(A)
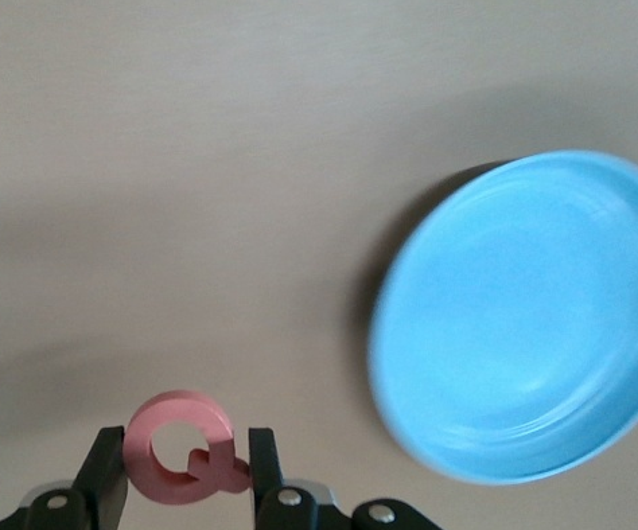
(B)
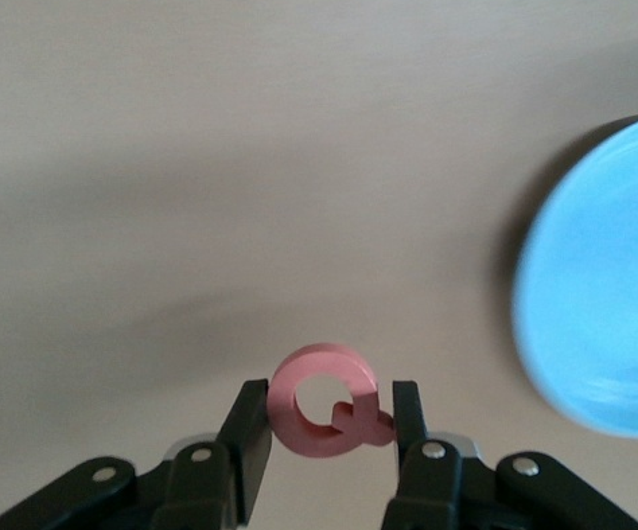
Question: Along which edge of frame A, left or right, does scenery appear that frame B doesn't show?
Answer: right

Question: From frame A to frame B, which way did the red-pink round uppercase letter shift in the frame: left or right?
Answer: right

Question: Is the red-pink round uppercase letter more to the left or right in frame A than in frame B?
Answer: left

